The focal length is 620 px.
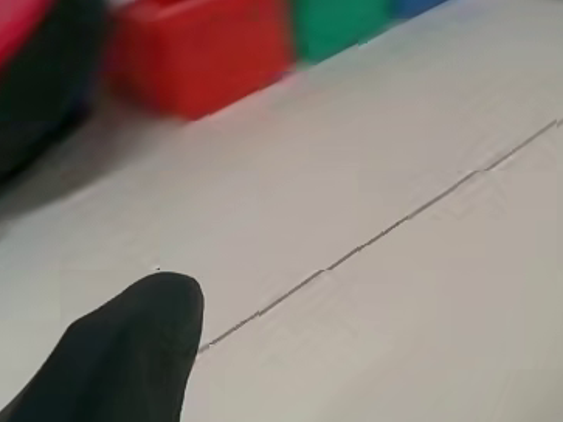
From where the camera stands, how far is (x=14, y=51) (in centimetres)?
31.6

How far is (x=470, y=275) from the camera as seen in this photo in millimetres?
272

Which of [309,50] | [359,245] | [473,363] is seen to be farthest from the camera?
[309,50]

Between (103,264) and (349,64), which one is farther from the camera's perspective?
(349,64)

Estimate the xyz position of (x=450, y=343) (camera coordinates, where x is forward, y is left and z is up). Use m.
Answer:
(0.238, -0.067, -0.053)

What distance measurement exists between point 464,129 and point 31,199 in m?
0.27

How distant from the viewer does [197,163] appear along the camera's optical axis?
394 mm

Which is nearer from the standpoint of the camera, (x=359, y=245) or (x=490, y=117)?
(x=359, y=245)

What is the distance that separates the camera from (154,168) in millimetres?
395

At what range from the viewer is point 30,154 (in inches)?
13.96

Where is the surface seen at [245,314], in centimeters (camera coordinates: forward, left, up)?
(27.1, 1.6, -4.5)

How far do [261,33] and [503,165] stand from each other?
205 millimetres

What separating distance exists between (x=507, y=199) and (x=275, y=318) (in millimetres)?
144

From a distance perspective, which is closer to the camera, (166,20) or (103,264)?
(103,264)

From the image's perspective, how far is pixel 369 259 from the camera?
29.1cm

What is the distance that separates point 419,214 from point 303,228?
0.200 feet

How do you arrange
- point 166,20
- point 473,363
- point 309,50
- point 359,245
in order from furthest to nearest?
point 309,50 > point 166,20 > point 359,245 > point 473,363

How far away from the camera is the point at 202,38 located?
1.385ft

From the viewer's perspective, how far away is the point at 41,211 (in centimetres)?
36.8

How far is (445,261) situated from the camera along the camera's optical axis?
0.929 ft

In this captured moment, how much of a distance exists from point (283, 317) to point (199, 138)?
18.9cm

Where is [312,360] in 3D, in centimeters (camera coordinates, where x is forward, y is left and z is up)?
(24.1, -1.2, -5.9)

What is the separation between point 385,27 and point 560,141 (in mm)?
241
